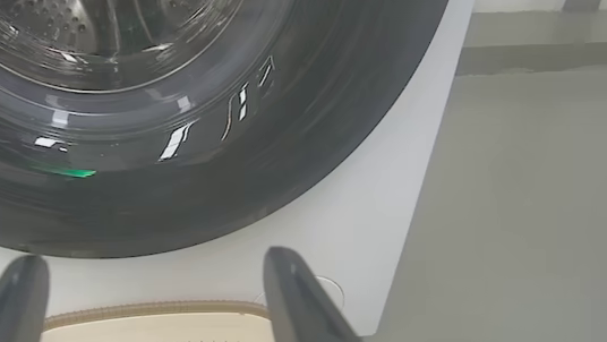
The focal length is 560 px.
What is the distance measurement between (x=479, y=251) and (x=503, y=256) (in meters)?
0.03

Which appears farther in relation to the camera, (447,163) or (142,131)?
(447,163)

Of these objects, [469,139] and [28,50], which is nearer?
[28,50]

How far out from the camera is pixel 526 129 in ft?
4.07

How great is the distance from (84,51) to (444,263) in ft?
1.98

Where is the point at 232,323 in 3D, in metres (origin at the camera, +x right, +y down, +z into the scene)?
(-0.067, 0.150, 0.535)

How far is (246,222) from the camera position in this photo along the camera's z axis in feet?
1.52

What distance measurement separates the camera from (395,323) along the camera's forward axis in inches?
28.81

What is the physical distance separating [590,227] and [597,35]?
79.2 cm

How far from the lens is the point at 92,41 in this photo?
0.43 m

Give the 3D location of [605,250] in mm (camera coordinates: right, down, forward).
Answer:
(432, 120, 918)

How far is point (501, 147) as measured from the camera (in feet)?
3.81

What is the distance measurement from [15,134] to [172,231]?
0.487ft

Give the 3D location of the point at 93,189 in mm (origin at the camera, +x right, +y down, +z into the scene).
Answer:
(-163, 15, 416)

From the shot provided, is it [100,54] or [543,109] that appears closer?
[100,54]

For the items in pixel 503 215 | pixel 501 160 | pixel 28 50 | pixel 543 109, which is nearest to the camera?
pixel 28 50

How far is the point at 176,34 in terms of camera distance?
44.5cm

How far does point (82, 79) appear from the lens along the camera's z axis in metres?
0.44

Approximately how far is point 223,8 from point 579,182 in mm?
847

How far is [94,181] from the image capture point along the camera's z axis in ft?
1.36

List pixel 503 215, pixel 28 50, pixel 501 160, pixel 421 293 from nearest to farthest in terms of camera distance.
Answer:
1. pixel 28 50
2. pixel 421 293
3. pixel 503 215
4. pixel 501 160

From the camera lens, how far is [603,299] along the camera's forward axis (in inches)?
32.55

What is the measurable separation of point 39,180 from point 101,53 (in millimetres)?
117
